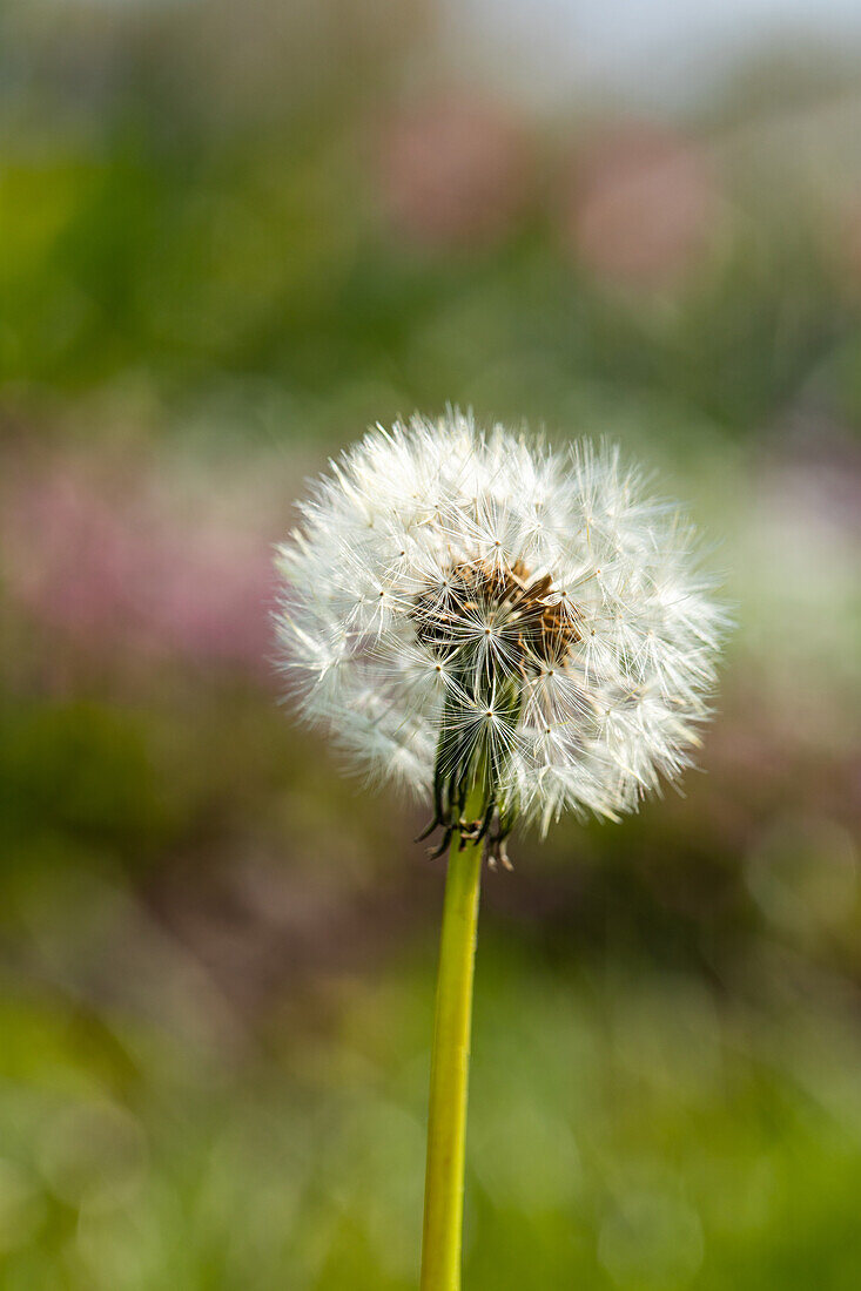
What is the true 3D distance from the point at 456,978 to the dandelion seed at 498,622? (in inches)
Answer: Just about 1.4 in.
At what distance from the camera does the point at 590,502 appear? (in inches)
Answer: Close to 7.0 in.
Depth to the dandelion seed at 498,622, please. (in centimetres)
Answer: Maybe 15.5 cm.
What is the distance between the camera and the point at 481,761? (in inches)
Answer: About 5.9 in from the camera.
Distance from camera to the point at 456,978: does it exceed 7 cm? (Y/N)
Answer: Y
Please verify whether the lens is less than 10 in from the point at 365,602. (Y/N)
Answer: Y
